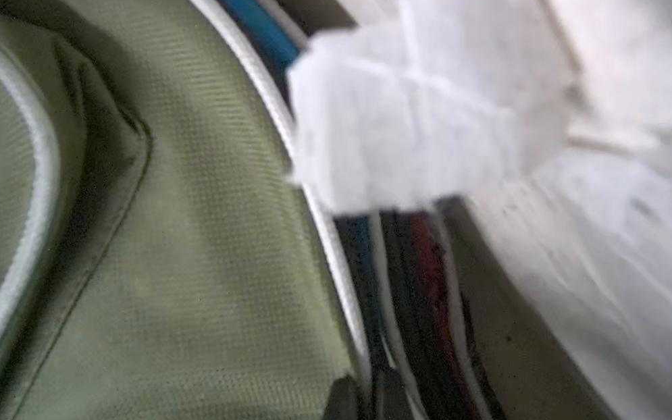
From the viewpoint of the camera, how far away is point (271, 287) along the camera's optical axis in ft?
0.389

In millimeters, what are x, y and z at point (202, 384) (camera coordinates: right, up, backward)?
(-33, -40, -120)

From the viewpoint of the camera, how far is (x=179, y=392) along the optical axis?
0.119 metres

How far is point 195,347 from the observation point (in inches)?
4.69

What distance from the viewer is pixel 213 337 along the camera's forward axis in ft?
0.391

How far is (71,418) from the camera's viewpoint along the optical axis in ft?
0.376

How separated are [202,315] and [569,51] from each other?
100 millimetres

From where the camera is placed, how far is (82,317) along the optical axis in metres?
0.112

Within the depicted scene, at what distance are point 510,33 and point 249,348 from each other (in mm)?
95

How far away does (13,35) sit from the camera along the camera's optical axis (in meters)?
0.098

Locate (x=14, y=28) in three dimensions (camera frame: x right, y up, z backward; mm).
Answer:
(-71, 38, -98)

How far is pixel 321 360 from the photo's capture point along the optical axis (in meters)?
0.116

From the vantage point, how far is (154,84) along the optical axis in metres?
0.104

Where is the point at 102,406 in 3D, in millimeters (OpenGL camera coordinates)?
(-56, -43, -116)
